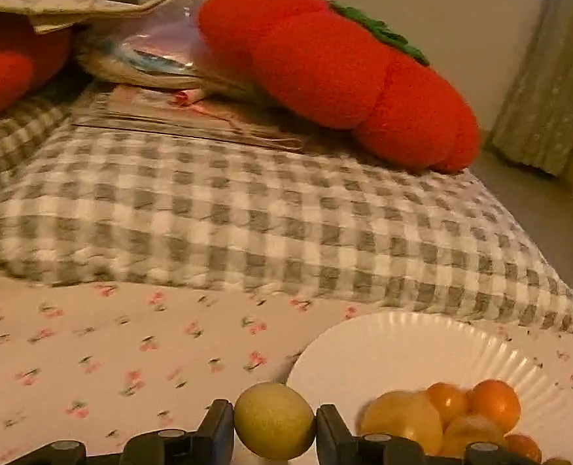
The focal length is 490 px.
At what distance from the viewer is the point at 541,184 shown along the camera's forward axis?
6.790 ft

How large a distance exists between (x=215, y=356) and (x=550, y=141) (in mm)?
2206

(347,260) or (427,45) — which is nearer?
(347,260)

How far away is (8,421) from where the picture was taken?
23.7 centimetres

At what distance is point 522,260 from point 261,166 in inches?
10.36

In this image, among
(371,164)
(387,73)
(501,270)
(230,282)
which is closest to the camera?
(230,282)

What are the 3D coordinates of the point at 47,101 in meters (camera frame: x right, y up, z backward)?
(-0.292, 0.172, -0.540)

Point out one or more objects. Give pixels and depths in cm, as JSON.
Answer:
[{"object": "white paper plate", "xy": [393, 343], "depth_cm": 31.8}, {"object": "yellow-green fruit", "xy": [273, 430], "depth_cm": 13.6}]

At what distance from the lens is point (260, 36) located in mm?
443

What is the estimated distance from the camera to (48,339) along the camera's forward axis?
29.7 cm

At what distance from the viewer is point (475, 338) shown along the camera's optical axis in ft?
1.081

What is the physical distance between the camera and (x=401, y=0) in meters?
1.998

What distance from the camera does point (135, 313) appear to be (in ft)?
1.094

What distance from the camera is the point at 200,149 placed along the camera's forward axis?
1.437 ft

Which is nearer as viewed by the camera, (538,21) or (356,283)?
(356,283)

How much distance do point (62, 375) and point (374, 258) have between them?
0.831 feet

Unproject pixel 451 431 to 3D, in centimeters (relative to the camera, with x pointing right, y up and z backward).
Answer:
(9.4, -10.9, -24.7)

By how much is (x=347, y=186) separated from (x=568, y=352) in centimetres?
26.8
